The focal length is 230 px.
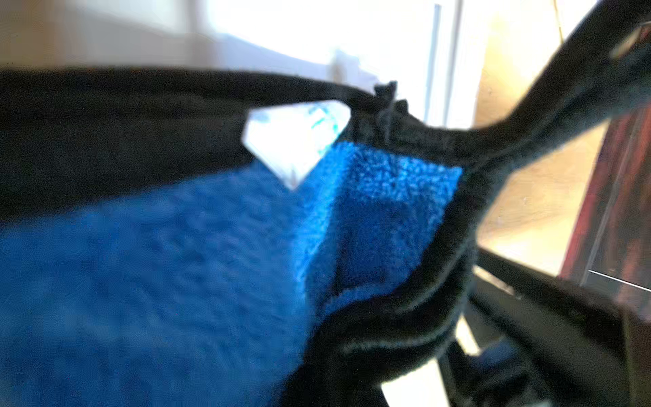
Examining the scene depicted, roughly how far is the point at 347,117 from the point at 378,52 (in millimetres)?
46

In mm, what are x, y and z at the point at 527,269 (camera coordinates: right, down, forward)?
(108, 34, 124)

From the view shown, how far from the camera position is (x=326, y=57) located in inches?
3.18

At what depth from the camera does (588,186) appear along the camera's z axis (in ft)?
1.510

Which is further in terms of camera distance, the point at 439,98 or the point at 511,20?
the point at 511,20

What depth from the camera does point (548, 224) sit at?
1.153 feet

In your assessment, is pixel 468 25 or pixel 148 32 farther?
pixel 468 25

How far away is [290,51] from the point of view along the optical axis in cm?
7.3

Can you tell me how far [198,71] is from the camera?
61mm

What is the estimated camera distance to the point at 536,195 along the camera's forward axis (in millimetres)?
282

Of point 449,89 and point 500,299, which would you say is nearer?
point 500,299

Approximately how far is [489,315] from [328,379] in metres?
0.089

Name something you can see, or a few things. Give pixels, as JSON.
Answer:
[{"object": "cloth", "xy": [175, 282]}, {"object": "small white label", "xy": [292, 140]}]

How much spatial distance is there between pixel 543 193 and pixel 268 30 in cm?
37.7

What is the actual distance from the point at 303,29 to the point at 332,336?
0.093 m

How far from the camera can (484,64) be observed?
148 mm

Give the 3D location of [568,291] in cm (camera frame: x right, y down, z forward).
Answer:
(11.3, 3.9, 10.8)

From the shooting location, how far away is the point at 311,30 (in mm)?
75
